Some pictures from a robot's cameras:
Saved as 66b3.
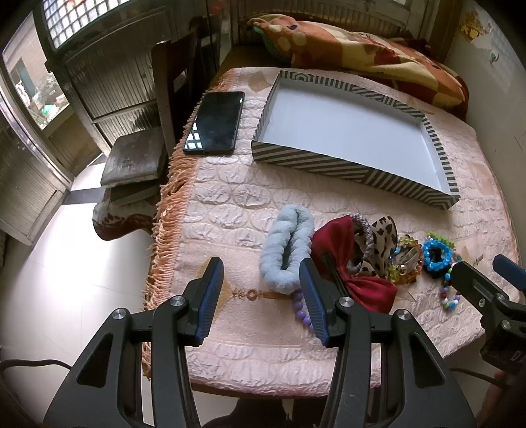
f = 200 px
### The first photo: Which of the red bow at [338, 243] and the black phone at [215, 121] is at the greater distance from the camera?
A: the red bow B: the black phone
B

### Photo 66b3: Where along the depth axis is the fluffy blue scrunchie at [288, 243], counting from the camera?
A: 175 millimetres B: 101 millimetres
A

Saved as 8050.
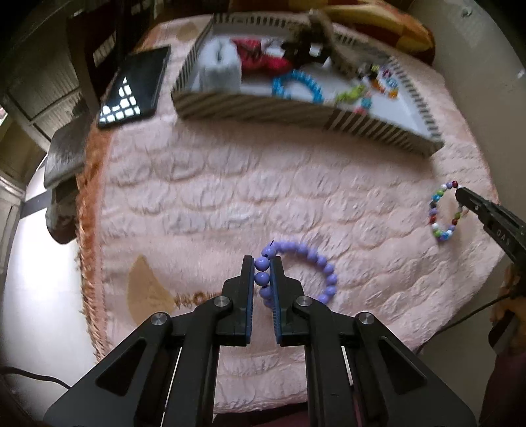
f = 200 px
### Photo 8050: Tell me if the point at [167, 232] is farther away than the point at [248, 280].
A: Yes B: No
A

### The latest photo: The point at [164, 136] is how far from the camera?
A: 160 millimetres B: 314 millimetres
A

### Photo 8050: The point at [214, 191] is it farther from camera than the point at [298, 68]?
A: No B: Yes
A

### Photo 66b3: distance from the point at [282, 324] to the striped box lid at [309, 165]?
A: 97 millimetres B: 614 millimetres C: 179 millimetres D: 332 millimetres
C

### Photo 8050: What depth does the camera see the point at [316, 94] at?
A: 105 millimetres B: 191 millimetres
B

